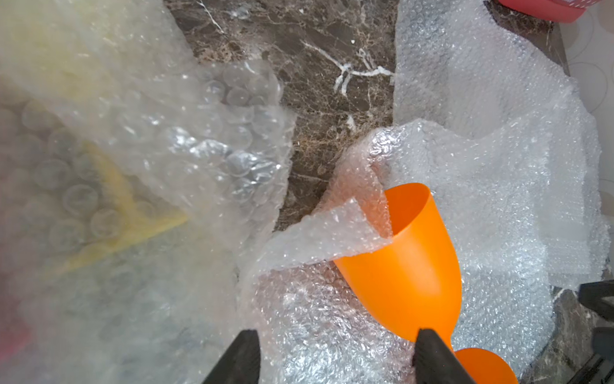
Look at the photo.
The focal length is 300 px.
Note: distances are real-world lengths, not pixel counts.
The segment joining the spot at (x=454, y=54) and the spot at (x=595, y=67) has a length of 17.1 inches.
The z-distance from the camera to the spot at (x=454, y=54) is 12.9 inches.
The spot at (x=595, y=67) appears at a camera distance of 20.3 inches.
